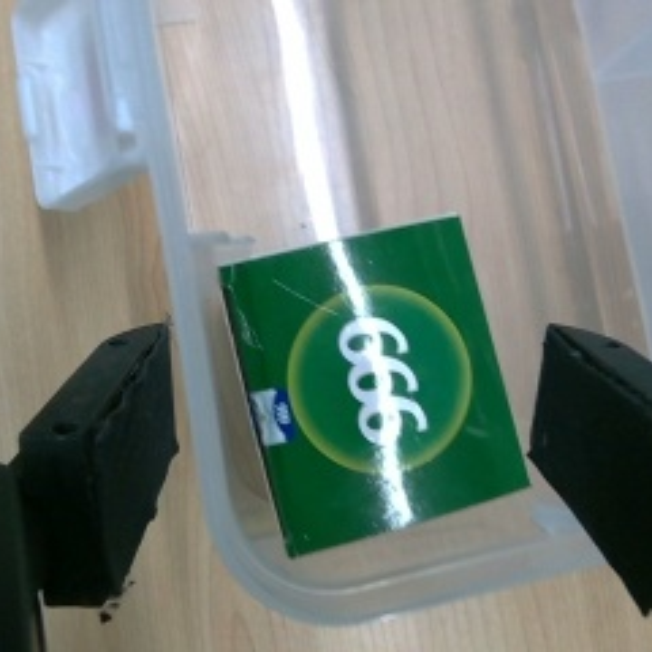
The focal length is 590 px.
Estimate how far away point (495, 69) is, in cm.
27.2
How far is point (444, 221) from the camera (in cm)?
17.6
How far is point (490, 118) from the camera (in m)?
0.269
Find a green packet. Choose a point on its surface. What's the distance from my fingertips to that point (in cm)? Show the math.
Where the fingertips would meet: at (350, 359), depth ≈ 11.2 cm
Green packet: at (362, 338), depth ≈ 17.0 cm
Forward = object depth - fingertip depth = 17.0 - 11.2 = 5.8 cm
Right of the fingertips ≈ 0.8 cm
Down from the fingertips ≈ -0.3 cm
Distance = √(forward² + right² + down²) = √(5.8² + 0.8² + (-0.3)²) = 5.9 cm
